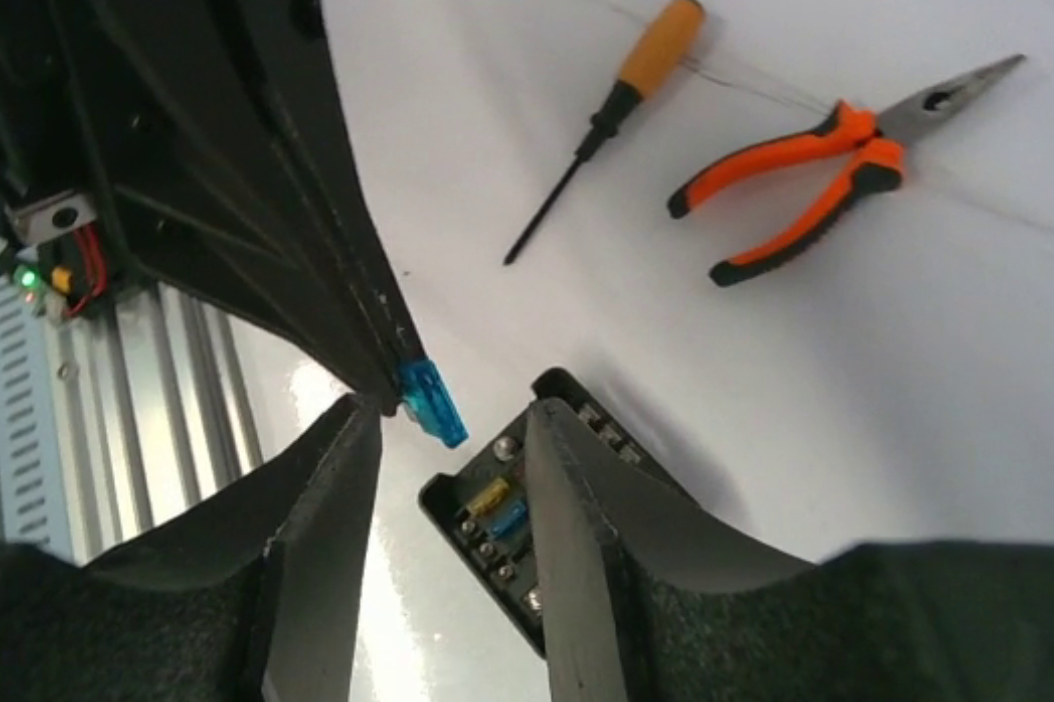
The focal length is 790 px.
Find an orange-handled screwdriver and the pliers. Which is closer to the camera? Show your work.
Orange-handled screwdriver: at (668, 39), depth ≈ 38.9 cm
Pliers: at (877, 139), depth ≈ 34.3 cm
Depths: 34.3 < 38.9
Closer: pliers
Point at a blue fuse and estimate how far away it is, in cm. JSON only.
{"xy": [511, 517], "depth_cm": 32.1}
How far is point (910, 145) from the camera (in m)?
0.356
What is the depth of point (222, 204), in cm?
17.5
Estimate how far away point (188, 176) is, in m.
0.179
